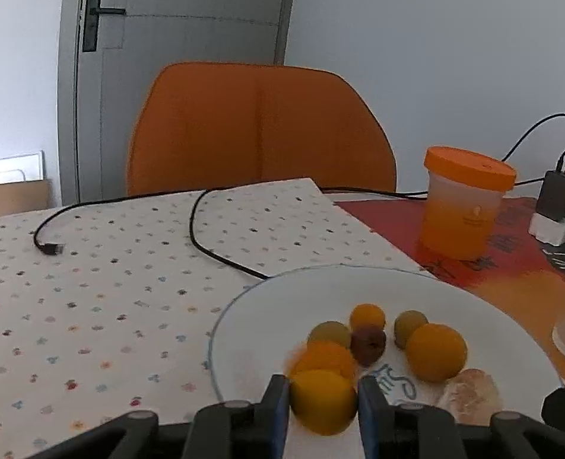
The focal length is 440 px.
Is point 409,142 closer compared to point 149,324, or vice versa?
point 149,324

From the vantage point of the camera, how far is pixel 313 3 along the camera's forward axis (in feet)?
4.942

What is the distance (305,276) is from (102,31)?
58.37 inches

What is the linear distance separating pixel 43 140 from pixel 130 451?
1676mm

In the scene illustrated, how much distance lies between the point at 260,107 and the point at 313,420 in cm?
70.4

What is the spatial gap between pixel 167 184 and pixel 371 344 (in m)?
0.469

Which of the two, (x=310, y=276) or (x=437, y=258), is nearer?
(x=310, y=276)

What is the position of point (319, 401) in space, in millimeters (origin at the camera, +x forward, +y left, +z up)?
(128, -11, -52)

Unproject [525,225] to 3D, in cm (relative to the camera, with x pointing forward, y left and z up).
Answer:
(59.4, -36.3, 1.4)

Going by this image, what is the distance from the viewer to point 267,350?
0.253 meters

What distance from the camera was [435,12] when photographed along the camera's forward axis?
0.994 metres

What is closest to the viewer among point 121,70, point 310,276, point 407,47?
point 310,276

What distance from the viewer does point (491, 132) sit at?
0.904 m

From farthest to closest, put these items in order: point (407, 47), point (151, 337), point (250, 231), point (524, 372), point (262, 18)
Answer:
point (262, 18), point (407, 47), point (250, 231), point (151, 337), point (524, 372)

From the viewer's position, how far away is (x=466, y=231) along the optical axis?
440 millimetres

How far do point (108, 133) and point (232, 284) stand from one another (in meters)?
1.409

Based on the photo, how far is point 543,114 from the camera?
0.770 metres

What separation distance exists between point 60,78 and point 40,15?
0.260 m

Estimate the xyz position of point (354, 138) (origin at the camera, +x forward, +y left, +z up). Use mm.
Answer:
(788, -127, 168)

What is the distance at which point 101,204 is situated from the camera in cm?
48.8

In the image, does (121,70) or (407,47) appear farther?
(121,70)

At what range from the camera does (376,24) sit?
121.0 cm

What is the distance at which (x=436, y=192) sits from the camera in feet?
1.469
